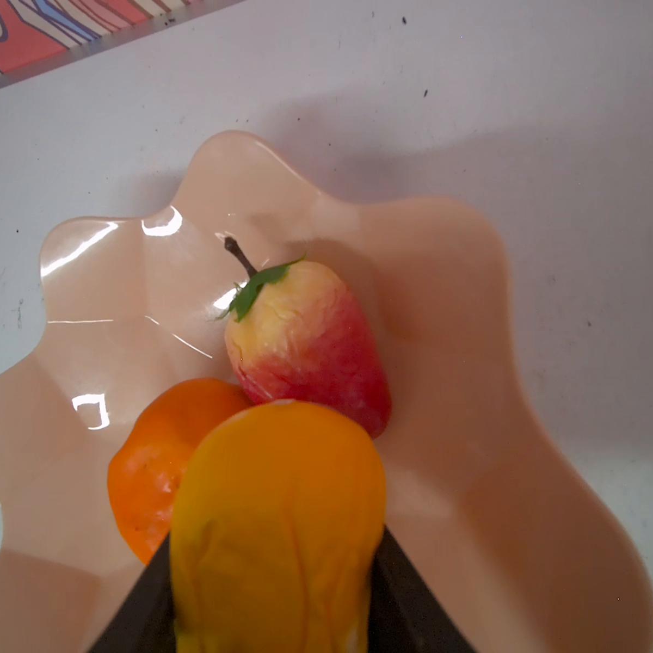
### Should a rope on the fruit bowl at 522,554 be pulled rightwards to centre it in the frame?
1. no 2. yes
1

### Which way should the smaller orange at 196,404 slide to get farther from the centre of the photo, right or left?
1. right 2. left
2

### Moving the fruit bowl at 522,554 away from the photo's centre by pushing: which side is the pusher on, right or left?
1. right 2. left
2

